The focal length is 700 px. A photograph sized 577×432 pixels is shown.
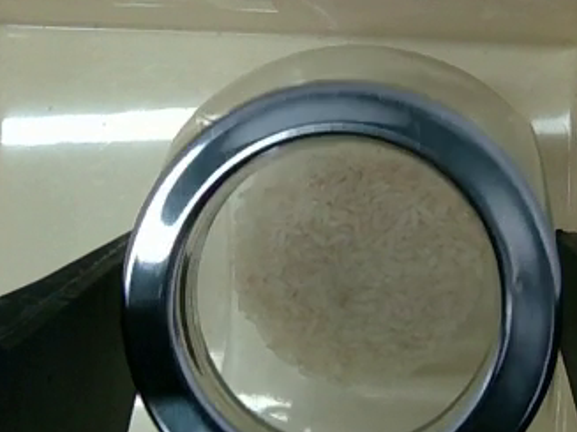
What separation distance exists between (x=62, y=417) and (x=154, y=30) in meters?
0.139

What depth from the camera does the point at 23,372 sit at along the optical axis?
0.098m

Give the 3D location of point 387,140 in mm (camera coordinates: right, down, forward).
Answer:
(16, -12, 111)

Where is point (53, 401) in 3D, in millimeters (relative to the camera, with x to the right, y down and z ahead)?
(-34, 27, 108)

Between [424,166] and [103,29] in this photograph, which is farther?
[103,29]

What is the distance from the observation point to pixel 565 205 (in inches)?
7.97

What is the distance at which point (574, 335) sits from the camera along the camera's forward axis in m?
0.129

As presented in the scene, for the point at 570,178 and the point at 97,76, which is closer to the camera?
the point at 570,178

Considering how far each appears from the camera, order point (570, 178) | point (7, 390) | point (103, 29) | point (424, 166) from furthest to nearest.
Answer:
point (103, 29), point (570, 178), point (424, 166), point (7, 390)

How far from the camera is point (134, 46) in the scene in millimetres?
220

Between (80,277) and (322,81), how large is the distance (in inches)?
2.03

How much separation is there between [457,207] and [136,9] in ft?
0.385

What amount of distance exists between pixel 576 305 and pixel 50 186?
16.4 cm

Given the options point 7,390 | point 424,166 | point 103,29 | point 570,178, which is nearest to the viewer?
point 7,390

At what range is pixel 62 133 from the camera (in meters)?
0.225

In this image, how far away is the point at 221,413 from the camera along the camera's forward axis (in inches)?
4.58

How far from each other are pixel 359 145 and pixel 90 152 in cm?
13.3

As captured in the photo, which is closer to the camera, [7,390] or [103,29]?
[7,390]

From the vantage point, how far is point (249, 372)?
211 mm

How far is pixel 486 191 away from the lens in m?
0.110

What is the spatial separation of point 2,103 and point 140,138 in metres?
0.047

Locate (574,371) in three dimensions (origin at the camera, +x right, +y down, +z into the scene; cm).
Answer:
(5.4, 2.9, 13.0)

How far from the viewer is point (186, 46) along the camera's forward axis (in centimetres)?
21.7
